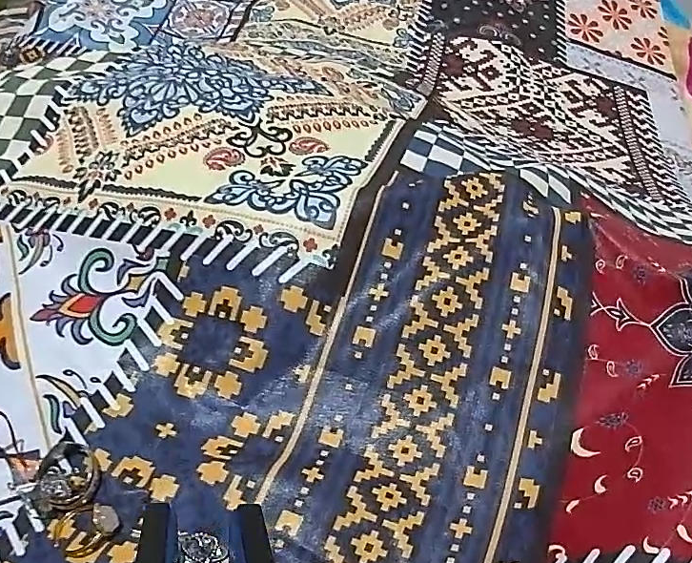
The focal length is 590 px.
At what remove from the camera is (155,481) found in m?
0.164

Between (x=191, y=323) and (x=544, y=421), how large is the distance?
12.9 cm

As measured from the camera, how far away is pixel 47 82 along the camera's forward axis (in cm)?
28.6

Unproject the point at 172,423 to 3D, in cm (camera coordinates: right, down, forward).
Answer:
(-5.7, 4.6, 18.3)

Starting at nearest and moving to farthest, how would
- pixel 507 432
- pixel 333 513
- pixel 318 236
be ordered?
pixel 333 513 → pixel 507 432 → pixel 318 236

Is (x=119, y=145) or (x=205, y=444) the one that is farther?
(x=119, y=145)

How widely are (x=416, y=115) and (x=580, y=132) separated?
0.184 metres

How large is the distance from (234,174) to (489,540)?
0.169 meters

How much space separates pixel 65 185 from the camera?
24.5cm

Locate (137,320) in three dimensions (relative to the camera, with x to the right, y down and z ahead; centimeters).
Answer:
(-7.7, 1.4, 20.9)

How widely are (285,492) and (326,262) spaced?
8.3cm

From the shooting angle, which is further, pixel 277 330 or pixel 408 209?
pixel 408 209

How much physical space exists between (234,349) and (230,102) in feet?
0.432

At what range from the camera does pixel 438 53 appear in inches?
20.73

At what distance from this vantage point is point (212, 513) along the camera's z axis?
6.24 inches

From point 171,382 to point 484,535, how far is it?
0.116 meters

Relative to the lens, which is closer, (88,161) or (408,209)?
(408,209)

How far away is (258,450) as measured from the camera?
0.178 metres

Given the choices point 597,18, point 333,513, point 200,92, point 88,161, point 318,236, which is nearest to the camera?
point 333,513

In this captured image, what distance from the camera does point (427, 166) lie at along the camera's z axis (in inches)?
10.12

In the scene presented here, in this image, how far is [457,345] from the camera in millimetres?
200

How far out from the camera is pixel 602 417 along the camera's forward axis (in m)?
0.181

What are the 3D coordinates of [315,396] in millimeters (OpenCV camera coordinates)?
(-10, 38, 193)
